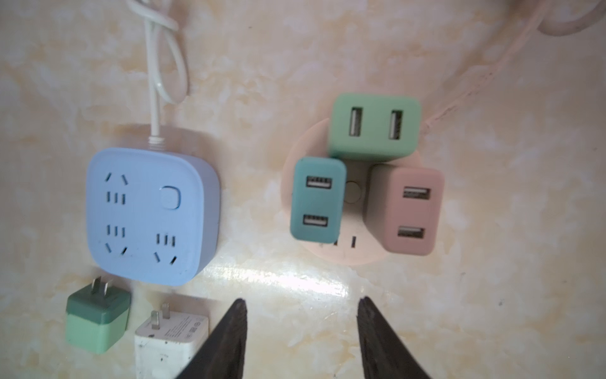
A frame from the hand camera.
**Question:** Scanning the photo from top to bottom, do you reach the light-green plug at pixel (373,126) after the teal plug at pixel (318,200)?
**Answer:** no

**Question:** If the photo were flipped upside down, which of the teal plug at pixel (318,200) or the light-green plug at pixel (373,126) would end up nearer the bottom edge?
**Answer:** the light-green plug

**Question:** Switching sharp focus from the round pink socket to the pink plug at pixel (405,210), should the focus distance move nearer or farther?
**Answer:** nearer

